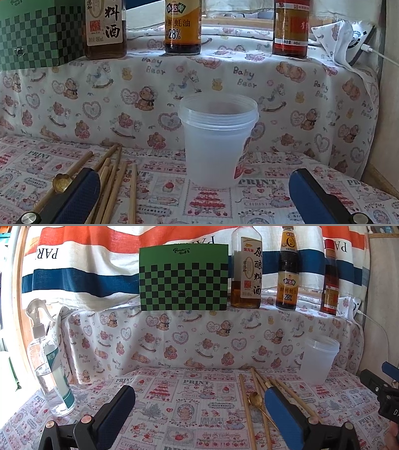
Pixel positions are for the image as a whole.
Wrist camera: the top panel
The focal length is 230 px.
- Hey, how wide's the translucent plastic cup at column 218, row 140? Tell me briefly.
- 7.5 cm wide.
